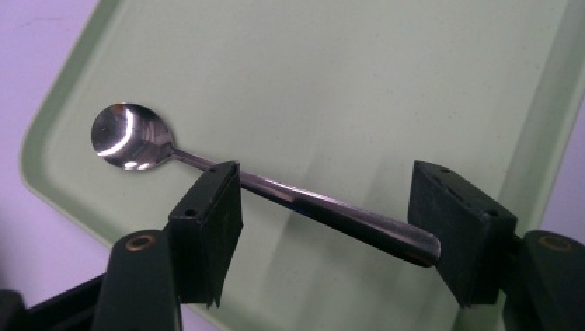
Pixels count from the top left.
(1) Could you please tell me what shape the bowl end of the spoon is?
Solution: Rounded, nearly circular
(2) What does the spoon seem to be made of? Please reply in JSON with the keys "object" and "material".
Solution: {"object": "spoon", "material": "metal"}
(3) For this photo, is the green tray at (387, 82) or the spoon at (263, 187) closer to the camera?
Solution: the spoon
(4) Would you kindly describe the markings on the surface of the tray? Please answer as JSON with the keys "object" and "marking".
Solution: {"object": "tray", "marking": "small dark speckles"}
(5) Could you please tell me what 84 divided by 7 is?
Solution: 12
